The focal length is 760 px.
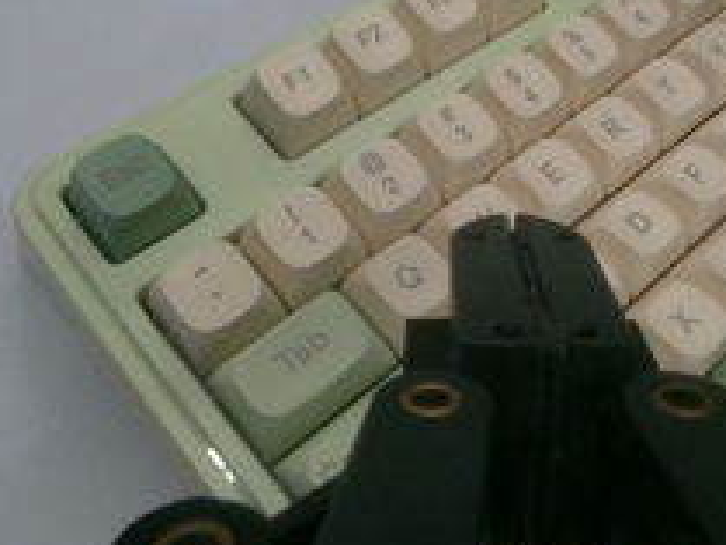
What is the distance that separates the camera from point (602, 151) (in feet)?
0.493

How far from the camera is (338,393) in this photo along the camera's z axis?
0.127m

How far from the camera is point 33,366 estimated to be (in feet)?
0.528

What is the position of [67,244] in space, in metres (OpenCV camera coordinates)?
(-0.053, -0.005, 0.141)

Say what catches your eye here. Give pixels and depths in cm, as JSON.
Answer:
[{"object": "keys", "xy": [599, 81], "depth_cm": 16.0}]

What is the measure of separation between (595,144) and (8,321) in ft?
0.422

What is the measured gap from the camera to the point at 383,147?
5.70 inches

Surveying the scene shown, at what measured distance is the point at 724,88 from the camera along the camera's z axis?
0.533ft

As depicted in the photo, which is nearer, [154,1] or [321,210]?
[321,210]

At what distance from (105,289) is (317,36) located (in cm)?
7.2

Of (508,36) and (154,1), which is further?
(154,1)

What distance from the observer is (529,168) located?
14.8 centimetres

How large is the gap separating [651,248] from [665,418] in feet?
0.264

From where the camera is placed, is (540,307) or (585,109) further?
(585,109)

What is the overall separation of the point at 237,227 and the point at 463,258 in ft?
0.215

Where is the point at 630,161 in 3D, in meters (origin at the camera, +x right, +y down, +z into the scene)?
(0.056, -0.023, 0.151)

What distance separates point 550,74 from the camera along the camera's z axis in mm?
156

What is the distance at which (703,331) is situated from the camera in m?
0.131
